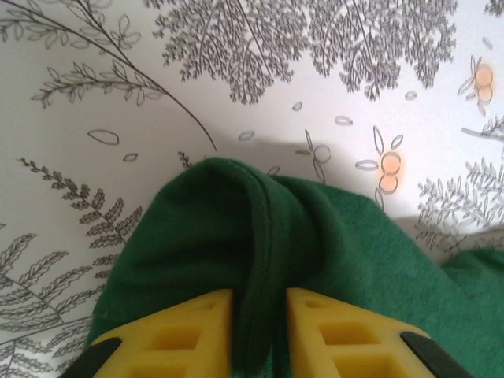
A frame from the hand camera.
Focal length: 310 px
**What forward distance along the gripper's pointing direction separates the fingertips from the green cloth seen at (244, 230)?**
0.4in.

